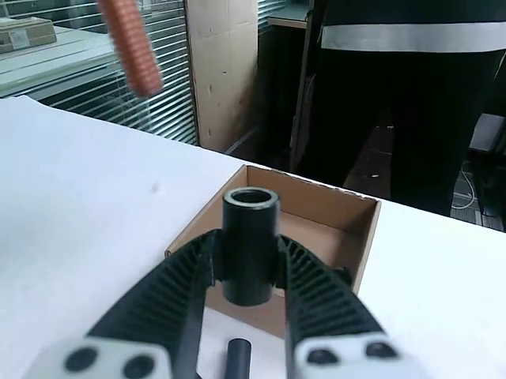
Tell me how wide the black sleeve at (x=251, y=229) is. Answer in cm. Use a full sentence.
Answer:
The breadth of the black sleeve at (x=251, y=229) is about 2.1 cm.
The black sleeve at (x=251, y=229) — real length, in cm? Use a full sentence.
Answer:
The physical length of the black sleeve at (x=251, y=229) comes to roughly 4.8 cm.
